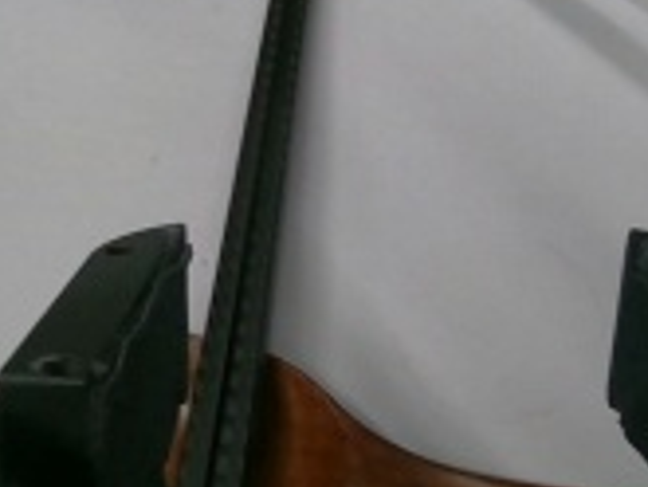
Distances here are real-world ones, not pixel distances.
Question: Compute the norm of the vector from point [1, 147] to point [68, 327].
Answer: Looks like 139 mm.

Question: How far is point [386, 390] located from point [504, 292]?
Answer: That's roughly 30 mm.

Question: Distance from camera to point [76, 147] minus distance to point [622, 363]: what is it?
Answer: 95 mm more distance.

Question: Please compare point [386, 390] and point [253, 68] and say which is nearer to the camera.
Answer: I'd say point [386, 390].

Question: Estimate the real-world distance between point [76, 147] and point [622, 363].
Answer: I get 138 mm.

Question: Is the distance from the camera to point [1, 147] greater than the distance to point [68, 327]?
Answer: Yes.

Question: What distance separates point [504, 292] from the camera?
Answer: It's about 165 mm away.

